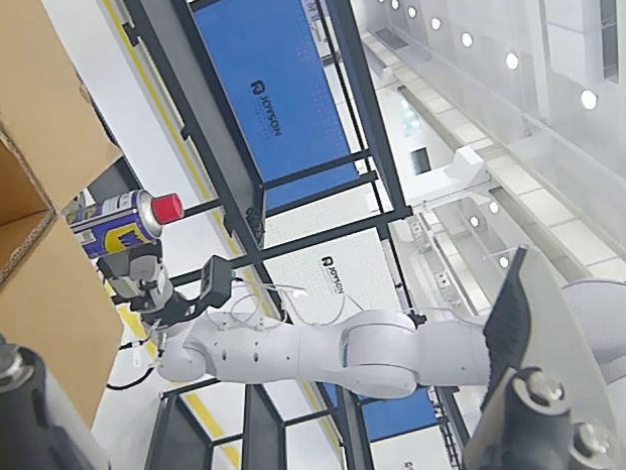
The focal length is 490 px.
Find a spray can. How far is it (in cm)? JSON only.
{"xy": [128, 221], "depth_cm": 57.5}
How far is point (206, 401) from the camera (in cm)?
234.6
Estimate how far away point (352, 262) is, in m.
3.844
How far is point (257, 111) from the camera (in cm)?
312.1
